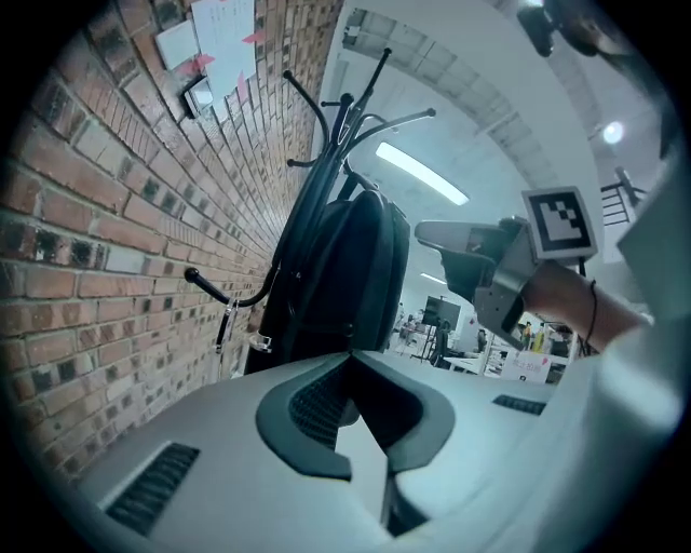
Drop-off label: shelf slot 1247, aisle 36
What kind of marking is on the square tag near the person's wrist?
A black and white blocky code

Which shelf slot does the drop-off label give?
The label gives shelf slot 1247.

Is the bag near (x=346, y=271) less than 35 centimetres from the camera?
yep

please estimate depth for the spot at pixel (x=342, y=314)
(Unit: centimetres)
21.2 centimetres

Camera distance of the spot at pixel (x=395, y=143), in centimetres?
149.2 centimetres

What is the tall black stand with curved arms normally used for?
It is normally used for hanging up coats, hats and bags.

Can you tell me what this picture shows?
A fisheye view from a gripper shows a black coat stand with a dark bag hanging on it beside a brick wall, with a person's arm by another gripper-like device and a bright office behind.

